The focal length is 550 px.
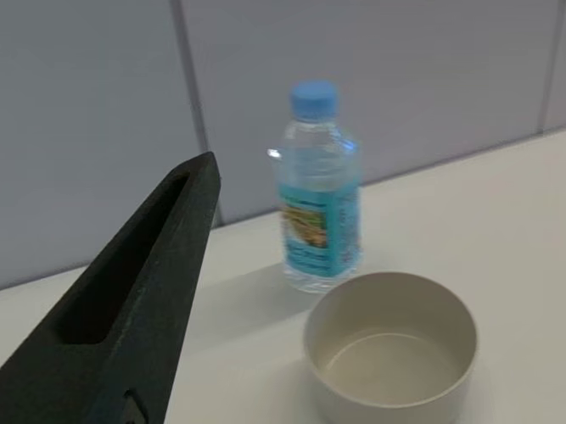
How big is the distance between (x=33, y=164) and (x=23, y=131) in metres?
0.030

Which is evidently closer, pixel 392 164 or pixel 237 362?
pixel 237 362

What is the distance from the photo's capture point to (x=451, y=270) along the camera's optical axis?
471 millimetres

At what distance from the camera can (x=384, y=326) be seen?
411 mm

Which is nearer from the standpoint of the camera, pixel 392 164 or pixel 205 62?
pixel 205 62

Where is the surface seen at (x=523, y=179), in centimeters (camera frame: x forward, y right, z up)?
(57.3, 26.8, 3.6)

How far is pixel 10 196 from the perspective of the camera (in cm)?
48.2

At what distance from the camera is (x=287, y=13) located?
18.30 inches

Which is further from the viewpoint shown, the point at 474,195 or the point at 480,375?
the point at 474,195

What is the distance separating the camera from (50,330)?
8.3 cm

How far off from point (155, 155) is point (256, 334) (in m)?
0.180

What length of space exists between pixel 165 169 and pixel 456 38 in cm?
30.9

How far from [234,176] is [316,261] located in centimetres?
13.8

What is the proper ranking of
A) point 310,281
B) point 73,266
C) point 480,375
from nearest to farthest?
point 480,375 < point 310,281 < point 73,266

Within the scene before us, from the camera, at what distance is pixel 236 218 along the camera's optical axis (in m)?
0.566

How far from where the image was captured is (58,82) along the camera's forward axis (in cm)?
44.5

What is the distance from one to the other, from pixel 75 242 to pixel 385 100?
1.032 ft

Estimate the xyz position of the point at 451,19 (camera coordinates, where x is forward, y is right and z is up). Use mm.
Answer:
(515, 166, 191)

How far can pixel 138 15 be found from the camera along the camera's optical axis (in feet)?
1.423

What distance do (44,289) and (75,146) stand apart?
132 millimetres

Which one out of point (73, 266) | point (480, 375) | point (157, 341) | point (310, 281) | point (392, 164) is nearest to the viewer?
point (157, 341)

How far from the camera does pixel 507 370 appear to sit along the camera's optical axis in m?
0.378

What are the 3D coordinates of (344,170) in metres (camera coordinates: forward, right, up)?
(0.405, 0.046, 0.031)
